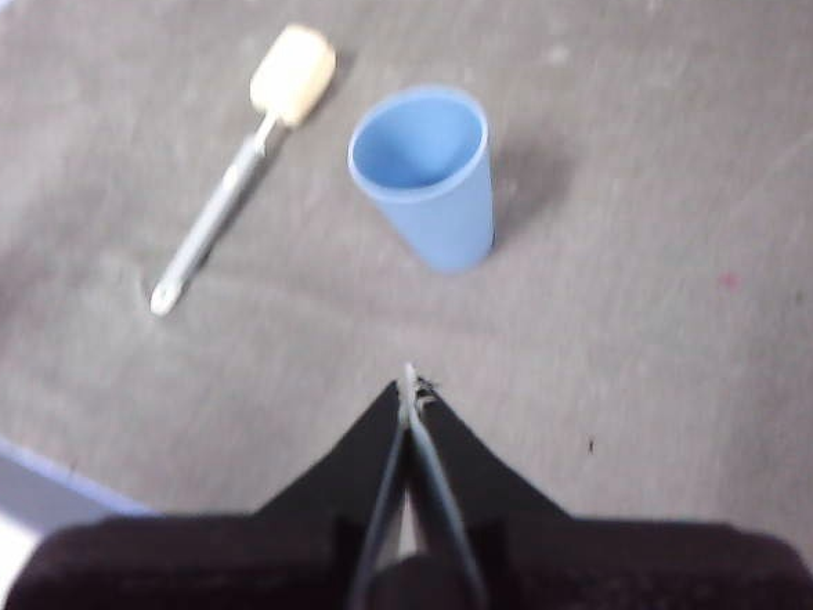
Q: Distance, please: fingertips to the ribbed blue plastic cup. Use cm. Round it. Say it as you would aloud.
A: thirty centimetres
